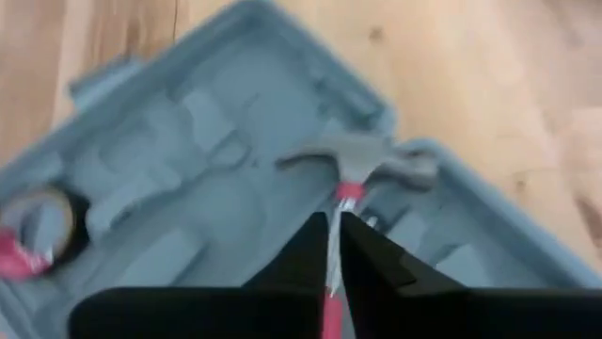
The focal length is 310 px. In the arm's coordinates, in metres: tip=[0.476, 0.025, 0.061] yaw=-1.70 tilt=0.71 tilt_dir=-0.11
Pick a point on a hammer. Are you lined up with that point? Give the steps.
Hammer: at (362, 169)
Spot straight below the gripper: (322, 243)
Error right in the image ~ 0.018 m
Error up in the image ~ 0.032 m
Image right, in the arm's axes = (cos(yaw), sin(yaw)) = (cos(-1.70), sin(-1.70)) = (-0.129, -0.992)
Image up, in the arm's axes = (-sin(yaw), cos(yaw)) = (0.992, -0.129)
Move = error right * image right + error up * image up = 0.018 * (-0.129, -0.992) + 0.032 * (0.992, -0.129) = (0.029, -0.022) m
New position = tip + move = (0.476, 0.025) + (0.029, -0.022) = (0.505, 0.003) m
Distance to move = sqrt(0.029**2 + (-0.022)**2) = 0.036 m
Lined up (within 0.02 m)? 0.036 >= 0.02, so no
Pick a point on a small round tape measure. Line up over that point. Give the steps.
Small round tape measure: at (39, 231)
Spot straight below the gripper: (322, 243)
Error right in the image ~ -0.148 m
Error up in the image ~ 0.003 m
Image right, in the arm's axes = (cos(yaw), sin(yaw)) = (cos(-1.70), sin(-1.70)) = (-0.129, -0.992)
Image up, in the arm's axes = (-sin(yaw), cos(yaw)) = (0.992, -0.129)
Move = error right * image right + error up * image up = -0.148 * (-0.129, -0.992) + 0.003 * (0.992, -0.129) = (0.022, 0.146) m
New position = tip + move = (0.476, 0.025) + (0.022, 0.146) = (0.498, 0.171) m
Distance to move = sqrt(0.022**2 + 0.146**2) = 0.148 m
Lined up before the move (within 0.02 m)? 0.148 >= 0.02, so no
